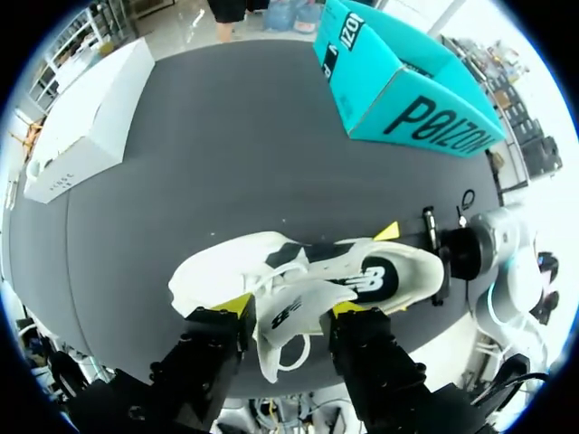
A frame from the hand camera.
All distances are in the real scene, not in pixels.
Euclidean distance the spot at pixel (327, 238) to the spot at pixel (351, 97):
21 centimetres.
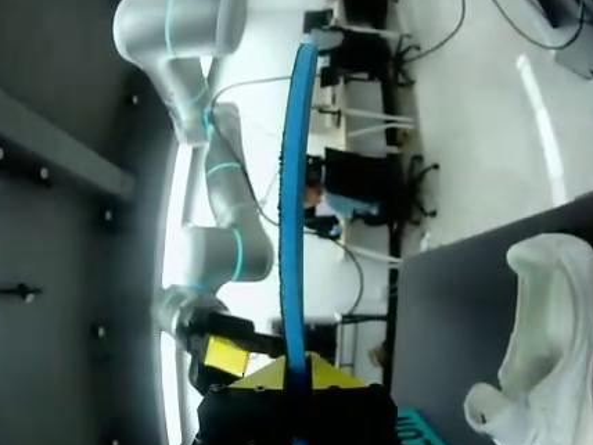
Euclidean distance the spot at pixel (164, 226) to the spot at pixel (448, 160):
270 centimetres.
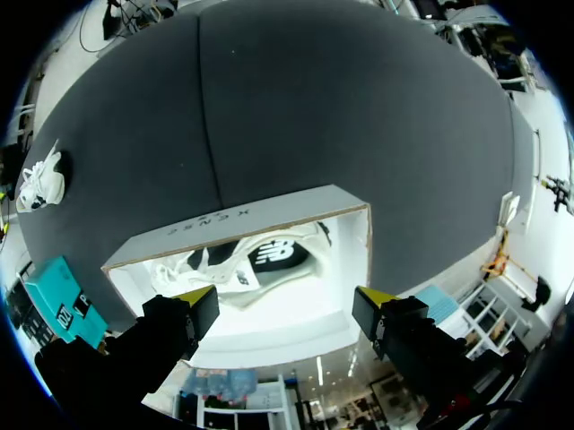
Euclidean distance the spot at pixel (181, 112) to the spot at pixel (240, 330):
43 centimetres.
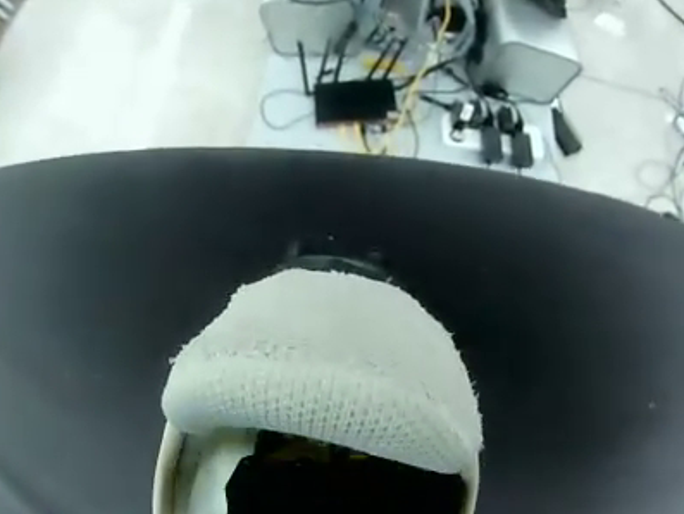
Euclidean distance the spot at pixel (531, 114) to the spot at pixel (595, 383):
89 centimetres.
